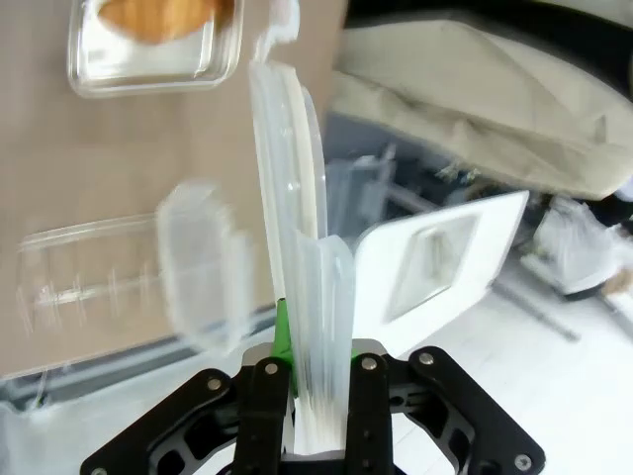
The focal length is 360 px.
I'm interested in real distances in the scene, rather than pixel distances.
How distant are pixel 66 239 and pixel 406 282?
2.811 feet

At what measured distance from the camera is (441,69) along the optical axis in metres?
0.45

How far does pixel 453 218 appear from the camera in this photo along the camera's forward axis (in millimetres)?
1039

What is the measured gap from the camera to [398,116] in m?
0.54

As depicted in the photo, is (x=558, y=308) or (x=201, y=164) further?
(x=558, y=308)

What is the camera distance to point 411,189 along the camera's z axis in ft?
7.38

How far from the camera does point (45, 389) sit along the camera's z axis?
51.23 inches

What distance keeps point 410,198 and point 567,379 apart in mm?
1828

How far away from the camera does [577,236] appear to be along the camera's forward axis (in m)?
2.71

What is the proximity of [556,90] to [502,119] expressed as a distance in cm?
9.0

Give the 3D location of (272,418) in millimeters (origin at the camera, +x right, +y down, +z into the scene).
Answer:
(-12, 45, 85)

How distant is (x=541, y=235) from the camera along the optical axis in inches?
117.43

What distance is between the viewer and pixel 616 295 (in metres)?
2.88

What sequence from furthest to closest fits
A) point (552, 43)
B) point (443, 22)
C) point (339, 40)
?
point (339, 40)
point (443, 22)
point (552, 43)

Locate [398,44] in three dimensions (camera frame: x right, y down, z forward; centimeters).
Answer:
(11.3, -29.2, 46.2)

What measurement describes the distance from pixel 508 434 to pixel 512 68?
0.46 metres

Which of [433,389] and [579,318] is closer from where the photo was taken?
[433,389]
